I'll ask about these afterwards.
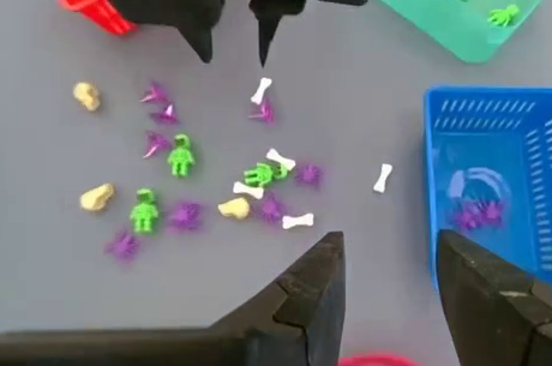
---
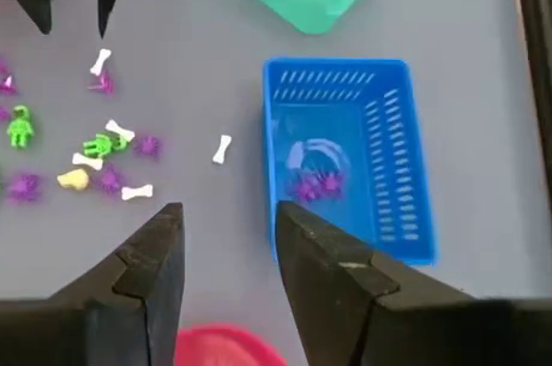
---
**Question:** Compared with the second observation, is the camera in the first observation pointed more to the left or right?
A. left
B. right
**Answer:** A

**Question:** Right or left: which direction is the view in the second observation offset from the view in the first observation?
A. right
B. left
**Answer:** A

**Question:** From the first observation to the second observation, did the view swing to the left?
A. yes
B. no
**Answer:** B

